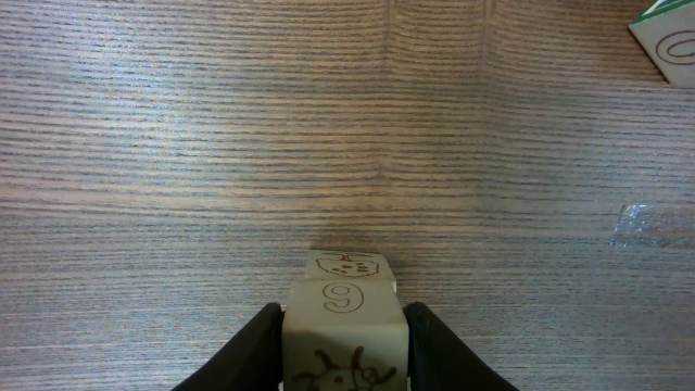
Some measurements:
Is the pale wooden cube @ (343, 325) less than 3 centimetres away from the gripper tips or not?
yes
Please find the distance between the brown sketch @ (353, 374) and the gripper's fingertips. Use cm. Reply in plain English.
The distance separating the brown sketch @ (353, 374) from the fingertips is 1.5 centimetres.
